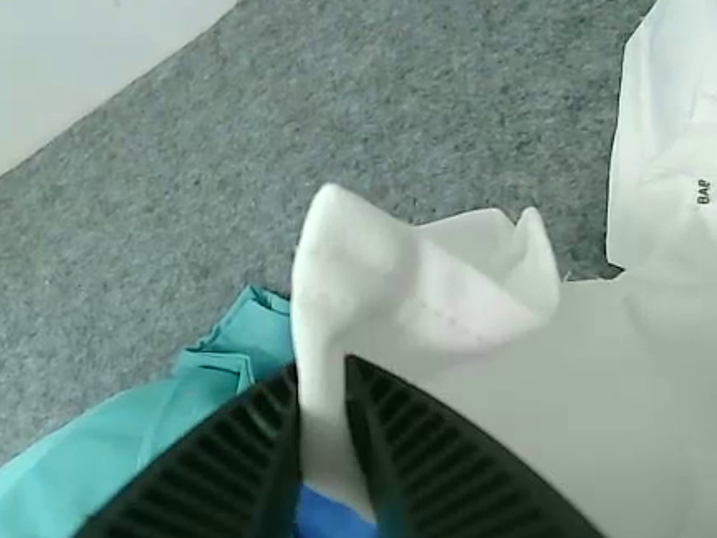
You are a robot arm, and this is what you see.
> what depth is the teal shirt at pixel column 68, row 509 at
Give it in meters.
0.303 meters.
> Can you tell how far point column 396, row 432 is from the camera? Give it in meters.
0.113 meters.
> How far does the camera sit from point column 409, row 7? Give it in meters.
0.407 meters.
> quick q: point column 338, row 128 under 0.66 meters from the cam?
Yes.
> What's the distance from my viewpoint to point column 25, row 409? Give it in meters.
0.430 meters.
